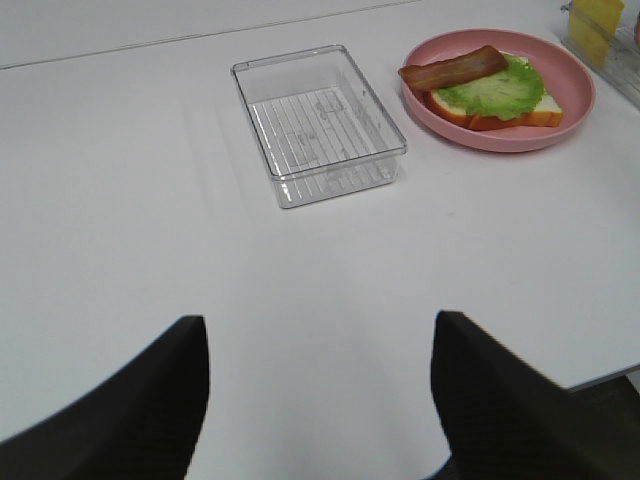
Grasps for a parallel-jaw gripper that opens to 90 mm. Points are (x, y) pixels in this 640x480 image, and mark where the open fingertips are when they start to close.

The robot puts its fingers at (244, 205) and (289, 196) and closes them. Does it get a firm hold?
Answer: No

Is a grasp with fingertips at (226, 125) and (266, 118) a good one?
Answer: Yes

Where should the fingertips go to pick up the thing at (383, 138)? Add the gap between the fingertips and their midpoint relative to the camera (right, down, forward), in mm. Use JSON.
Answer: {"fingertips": [[234, 159], [281, 145]], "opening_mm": 52, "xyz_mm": [-62, -68, 506]}

